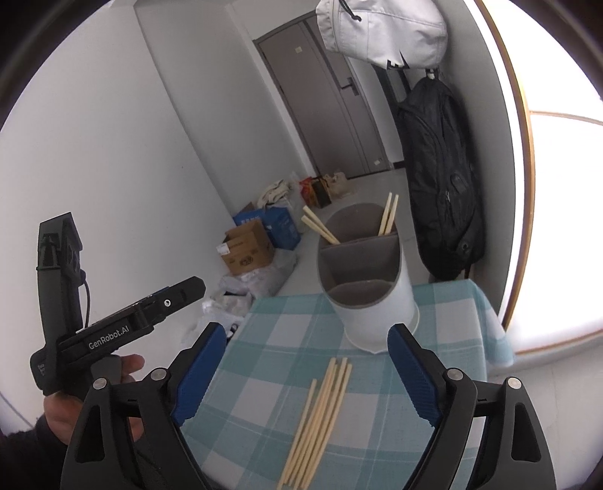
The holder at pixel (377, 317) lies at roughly 26.0 centimetres from the camera.
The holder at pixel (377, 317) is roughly 10.7 centimetres across.
